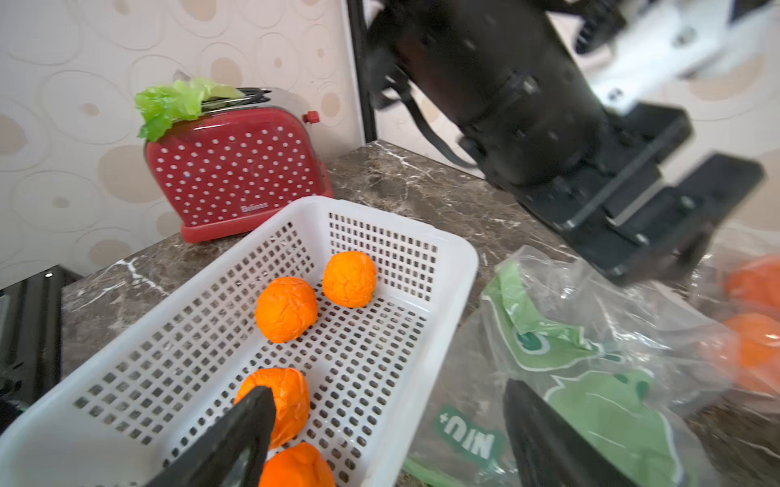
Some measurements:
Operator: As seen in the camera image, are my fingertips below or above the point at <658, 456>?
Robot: above
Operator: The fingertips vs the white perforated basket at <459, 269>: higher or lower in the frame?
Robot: lower
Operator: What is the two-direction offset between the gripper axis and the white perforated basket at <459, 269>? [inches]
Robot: right 3.0, down 2.8
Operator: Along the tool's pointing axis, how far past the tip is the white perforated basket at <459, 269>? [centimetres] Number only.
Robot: 19.2
